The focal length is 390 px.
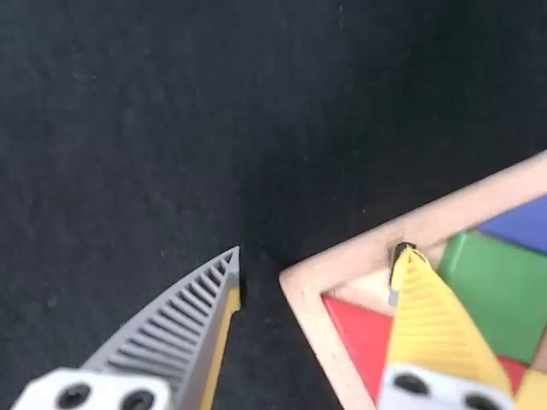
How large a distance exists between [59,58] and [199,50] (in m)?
0.045

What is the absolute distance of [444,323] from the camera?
3.62 inches

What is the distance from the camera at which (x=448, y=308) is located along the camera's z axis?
0.096 m

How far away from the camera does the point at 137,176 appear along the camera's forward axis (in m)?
0.127

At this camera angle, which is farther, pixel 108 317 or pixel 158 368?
pixel 108 317

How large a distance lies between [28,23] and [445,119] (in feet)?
0.445

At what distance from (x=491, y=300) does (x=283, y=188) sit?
73 millimetres

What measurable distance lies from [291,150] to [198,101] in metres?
0.033

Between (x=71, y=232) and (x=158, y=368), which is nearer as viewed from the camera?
(x=158, y=368)

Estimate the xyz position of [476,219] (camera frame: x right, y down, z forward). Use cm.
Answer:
(6.6, 0.6, 12.2)

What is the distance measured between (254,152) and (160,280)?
5.3 cm

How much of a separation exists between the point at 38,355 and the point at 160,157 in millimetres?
82

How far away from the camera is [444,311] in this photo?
96 millimetres

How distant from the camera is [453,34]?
11.8 cm

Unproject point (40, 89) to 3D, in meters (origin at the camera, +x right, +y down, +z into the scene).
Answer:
(-0.072, -0.036, 0.126)

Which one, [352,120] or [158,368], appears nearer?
[158,368]

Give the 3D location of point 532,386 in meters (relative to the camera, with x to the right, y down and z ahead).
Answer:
(0.084, 0.059, 0.121)

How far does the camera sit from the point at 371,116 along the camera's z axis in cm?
12.2

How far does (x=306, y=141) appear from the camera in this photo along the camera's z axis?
0.404 ft

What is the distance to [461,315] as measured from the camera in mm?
93

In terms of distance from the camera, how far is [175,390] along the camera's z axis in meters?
0.075
